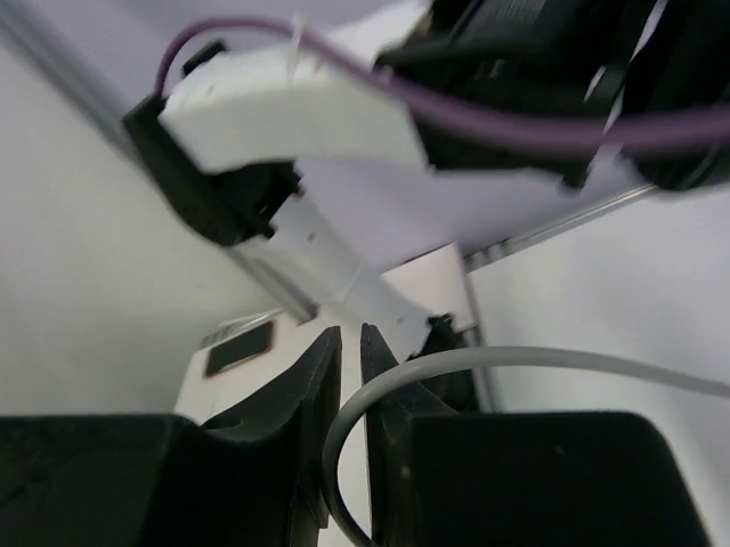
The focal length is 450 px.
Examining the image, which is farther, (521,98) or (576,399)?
(576,399)

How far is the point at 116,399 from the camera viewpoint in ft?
3.739

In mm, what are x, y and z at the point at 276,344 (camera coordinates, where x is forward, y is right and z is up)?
(833, -167, -125)

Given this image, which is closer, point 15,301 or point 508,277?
point 508,277

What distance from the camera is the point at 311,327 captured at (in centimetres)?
80.8

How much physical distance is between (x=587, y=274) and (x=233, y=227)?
44.9 cm

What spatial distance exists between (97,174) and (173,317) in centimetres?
35.0

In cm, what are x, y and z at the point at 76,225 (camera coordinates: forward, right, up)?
(75.8, -49.3, 8.8)

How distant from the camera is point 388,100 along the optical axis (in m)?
0.189

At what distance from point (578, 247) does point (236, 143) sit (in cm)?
49.6

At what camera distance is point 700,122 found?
0.442 feet

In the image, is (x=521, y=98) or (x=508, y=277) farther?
(x=508, y=277)

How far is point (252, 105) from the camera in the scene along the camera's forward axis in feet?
0.800

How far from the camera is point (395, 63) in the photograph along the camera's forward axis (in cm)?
17.4

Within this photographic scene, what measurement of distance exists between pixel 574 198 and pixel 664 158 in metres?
0.565

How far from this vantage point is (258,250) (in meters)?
0.371

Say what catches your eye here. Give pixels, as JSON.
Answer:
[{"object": "cable", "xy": [513, 360]}]

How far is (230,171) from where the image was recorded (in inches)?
13.04
